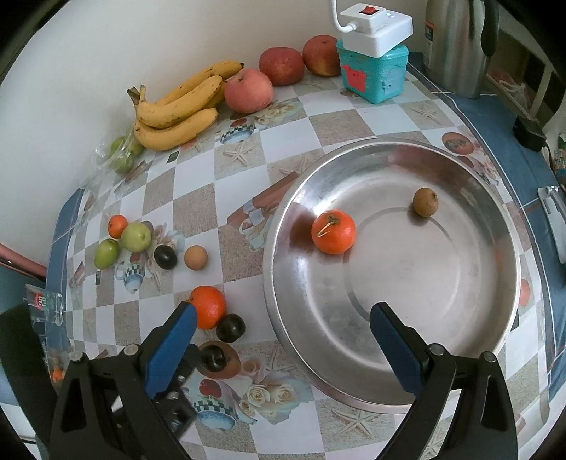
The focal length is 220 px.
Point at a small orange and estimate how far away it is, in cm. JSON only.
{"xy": [333, 230], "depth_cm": 16.4}
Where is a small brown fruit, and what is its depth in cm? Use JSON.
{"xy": [425, 200], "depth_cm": 16.1}
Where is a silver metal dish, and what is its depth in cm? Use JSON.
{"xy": [446, 272], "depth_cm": 15.5}
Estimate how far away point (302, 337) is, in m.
0.154
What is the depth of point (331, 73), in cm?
26.9
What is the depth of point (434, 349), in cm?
6.3
